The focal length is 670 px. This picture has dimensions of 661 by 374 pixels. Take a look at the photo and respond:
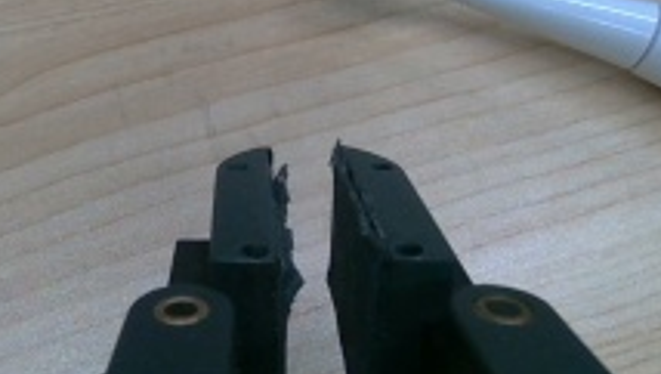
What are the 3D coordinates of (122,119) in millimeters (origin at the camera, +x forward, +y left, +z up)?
(150, 48, 16)

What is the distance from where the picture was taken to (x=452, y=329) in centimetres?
7.5

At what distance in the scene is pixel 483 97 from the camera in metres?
0.166

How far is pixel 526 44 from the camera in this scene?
17.5 centimetres

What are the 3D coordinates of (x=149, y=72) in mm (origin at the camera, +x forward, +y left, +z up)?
(156, 43, 27)

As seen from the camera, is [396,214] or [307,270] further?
[307,270]

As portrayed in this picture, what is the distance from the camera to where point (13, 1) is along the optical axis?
15.9cm

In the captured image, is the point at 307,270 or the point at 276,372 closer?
the point at 276,372

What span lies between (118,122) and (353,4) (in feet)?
0.221

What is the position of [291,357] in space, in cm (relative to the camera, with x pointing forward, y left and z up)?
(13.2, 0.8, -3.3)

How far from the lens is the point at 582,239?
15.3cm

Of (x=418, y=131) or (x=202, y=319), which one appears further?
(x=418, y=131)

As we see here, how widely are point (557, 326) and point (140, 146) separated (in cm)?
10.2

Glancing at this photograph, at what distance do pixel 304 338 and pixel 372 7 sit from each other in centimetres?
8.7

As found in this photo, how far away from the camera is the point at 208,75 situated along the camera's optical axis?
158 mm

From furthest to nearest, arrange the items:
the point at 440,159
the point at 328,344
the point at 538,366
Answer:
the point at 440,159
the point at 328,344
the point at 538,366

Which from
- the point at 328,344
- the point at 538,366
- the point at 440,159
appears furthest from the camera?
the point at 440,159

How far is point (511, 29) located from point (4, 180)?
0.421 feet

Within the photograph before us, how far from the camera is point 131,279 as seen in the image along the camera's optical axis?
0.134m

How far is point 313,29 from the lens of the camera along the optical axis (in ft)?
0.551

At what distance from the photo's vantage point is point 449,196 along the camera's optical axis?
153mm

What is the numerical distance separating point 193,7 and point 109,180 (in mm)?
52
